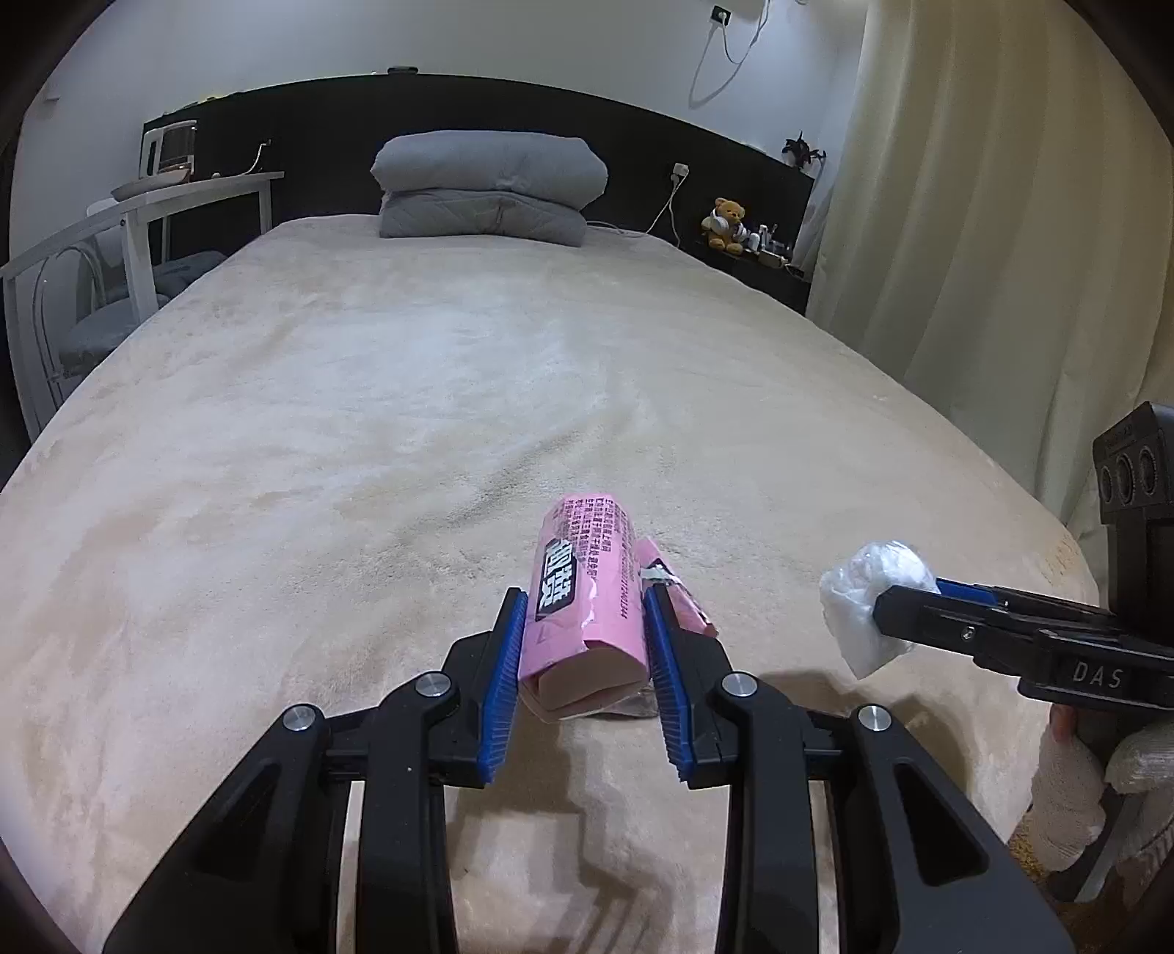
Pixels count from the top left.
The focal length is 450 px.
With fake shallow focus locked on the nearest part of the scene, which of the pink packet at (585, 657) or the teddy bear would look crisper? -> The pink packet
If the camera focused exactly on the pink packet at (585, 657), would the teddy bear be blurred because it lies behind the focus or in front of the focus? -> Behind the focus
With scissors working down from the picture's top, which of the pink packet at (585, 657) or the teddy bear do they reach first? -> The teddy bear
